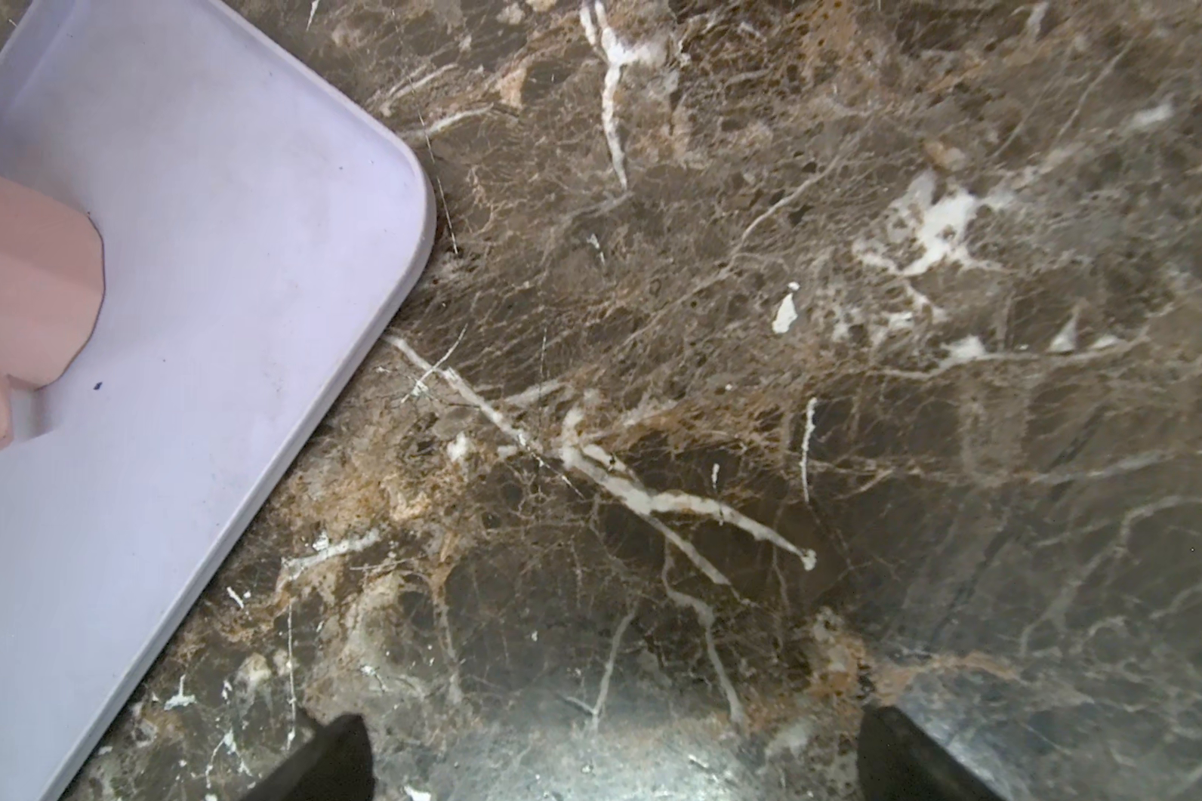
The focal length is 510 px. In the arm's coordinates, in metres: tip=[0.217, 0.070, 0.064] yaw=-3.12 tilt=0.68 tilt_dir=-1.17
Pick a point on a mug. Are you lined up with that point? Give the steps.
Mug: pixel (17, 256)
Going straight down, the gripper lands at: (667, 665)
Offset right in the image ≈ -0.261 m
Offset up in the image ≈ 0.140 m
Image right, in the arm's axes = (cos(yaw), sin(yaw)) = (cos(-3.12), sin(-3.12)) = (-1.000, -0.022)
Image up, in the arm's axes = (-sin(yaw), cos(yaw)) = (0.022, -1.000)
Move = offset right × image right + offset up × image up = -0.261 × (-1.000, -0.022) + 0.140 × (0.022, -1.000) = (0.264, -0.134) m
Goal = tip + move = (0.217, 0.070) + (0.264, -0.134) = (0.481, -0.064) m
Length of the move = √(0.264² + (-0.134)²) = 0.296 m
Lined up (within 0.02 m)? 0.296 ≥ 0.02, so no
